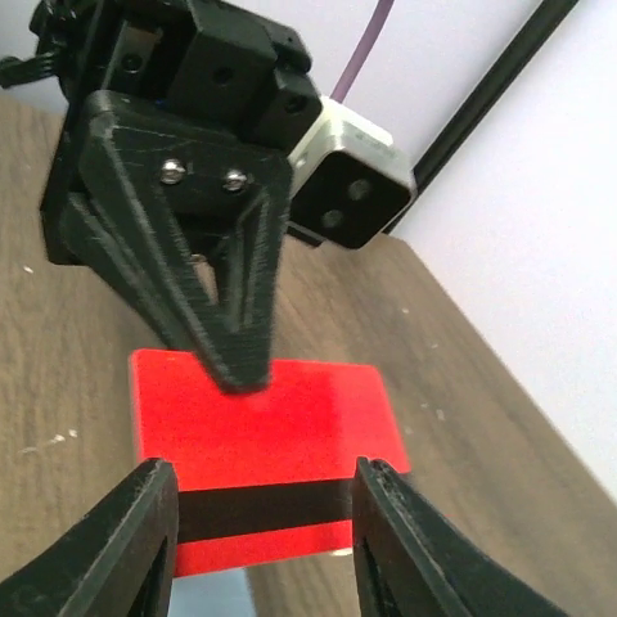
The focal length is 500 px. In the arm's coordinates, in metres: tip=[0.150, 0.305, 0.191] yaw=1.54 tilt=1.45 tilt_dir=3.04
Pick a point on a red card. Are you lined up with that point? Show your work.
Red card: at (264, 462)
Spot straight below the gripper: (202, 558)
Offset right in the picture: about 0.011 m
Offset up in the picture: about 0.026 m
Picture right, in the arm's axes = (cos(yaw), sin(yaw)) = (cos(1.54), sin(1.54)) = (0.031, 1.000)
Picture up, in the arm's axes = (-sin(yaw), cos(yaw)) = (-1.000, 0.031)
Move = offset right * picture right + offset up * picture up = 0.011 * (0.031, 1.000) + 0.026 * (-1.000, 0.031) = (-0.026, 0.012) m
New position = tip + move = (0.150, 0.305) + (-0.026, 0.012) = (0.124, 0.317) m
Distance to move = sqrt((-0.026)^2 + 0.012^2) = 0.029 m
Lined up (within 0.02 m)? 0.029 >= 0.02, so no
